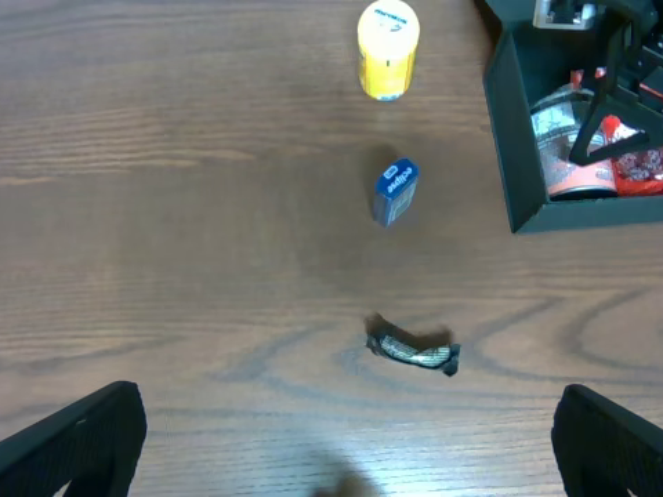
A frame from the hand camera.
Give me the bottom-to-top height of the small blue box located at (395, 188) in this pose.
I'd say 7.8 cm.
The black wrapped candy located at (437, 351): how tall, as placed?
Its top is 3.2 cm up.
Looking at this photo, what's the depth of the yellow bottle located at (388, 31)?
40.4 cm or so.
